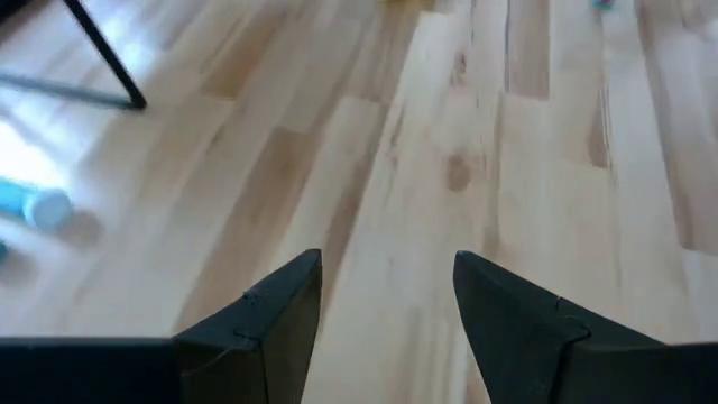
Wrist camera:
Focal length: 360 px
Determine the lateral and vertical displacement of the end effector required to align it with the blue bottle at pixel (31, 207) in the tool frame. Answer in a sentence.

The gripper should go 21.9 cm to the left and 2.3 cm down.

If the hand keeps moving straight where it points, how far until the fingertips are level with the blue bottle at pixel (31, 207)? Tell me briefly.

It's 11.6 cm.

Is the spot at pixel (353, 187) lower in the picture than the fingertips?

No.

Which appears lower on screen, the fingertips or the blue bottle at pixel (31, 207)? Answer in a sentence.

The fingertips are lower in the camera image.

